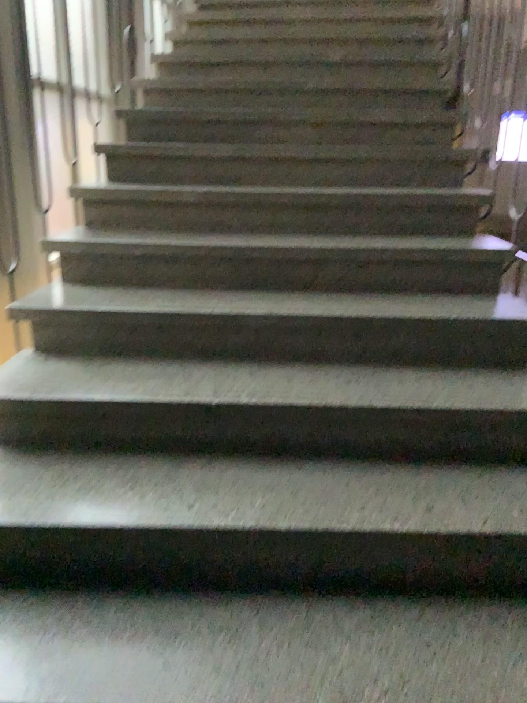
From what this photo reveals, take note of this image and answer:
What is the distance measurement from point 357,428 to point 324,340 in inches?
13.2

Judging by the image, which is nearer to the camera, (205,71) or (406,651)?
(406,651)

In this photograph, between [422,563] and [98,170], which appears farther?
[98,170]

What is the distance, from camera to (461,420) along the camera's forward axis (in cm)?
153

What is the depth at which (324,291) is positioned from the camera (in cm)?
203

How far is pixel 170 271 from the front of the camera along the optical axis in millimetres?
2066

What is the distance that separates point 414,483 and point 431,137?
6.04 feet

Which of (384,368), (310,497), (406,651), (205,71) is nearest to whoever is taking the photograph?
(406,651)

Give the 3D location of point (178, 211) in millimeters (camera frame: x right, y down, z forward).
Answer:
(-331, -522, 2314)

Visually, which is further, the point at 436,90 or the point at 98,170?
the point at 436,90

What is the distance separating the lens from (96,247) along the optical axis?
2.12m

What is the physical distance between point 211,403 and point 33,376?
55 centimetres

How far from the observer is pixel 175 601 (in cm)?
129

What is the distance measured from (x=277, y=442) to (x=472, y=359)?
2.20 ft

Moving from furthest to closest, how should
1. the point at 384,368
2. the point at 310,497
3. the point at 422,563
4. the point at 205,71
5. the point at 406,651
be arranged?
the point at 205,71, the point at 384,368, the point at 310,497, the point at 422,563, the point at 406,651

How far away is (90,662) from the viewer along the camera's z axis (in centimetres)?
112

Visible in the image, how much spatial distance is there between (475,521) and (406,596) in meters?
0.23

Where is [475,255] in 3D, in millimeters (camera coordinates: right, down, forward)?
(747, -311, 2062)

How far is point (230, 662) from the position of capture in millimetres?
1128

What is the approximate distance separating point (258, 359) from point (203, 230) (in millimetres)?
753

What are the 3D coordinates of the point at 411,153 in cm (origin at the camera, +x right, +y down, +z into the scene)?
(67, -85, 262)

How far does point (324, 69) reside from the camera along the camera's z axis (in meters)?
3.32

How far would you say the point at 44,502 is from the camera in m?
1.36
